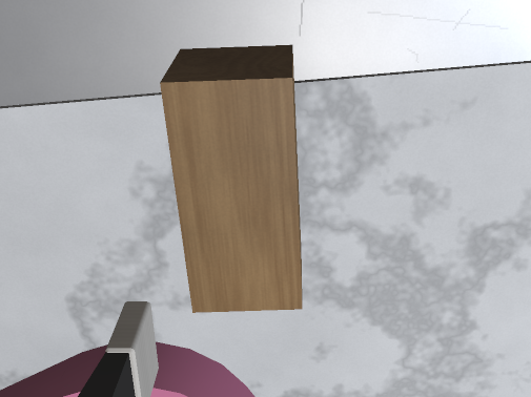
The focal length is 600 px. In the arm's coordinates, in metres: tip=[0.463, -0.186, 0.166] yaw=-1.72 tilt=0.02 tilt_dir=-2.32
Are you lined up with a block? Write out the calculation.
Block: pixel (236, 175)
Spot straight below the gripper: (333, 150)
Offset right in the picture ≈ -0.033 m
Offset up in the picture ≈ 0.008 m (measured in the arm's xy plane; from this camera angle, the point appears below the landing spot)
Picture right, in the arm's axes = (cos(yaw), sin(yaw)) = (cos(-1.72), sin(-1.72)) = (-0.149, -0.989)
Picture up, in the arm's axes = (-sin(yaw), cos(yaw)) = (0.989, -0.149)
Move = offset right × picture right + offset up × picture up = -0.033 × (-0.149, -0.989) + 0.008 × (0.989, -0.149) = (0.013, 0.031) m
New position = tip + move = (0.463, -0.186) + (0.013, 0.031) = (0.476, -0.155) m
Length of the move = √(0.013² + 0.031²) = 0.034 m
Lined up (within 0.02 m)? 0.034 ≥ 0.02, so no
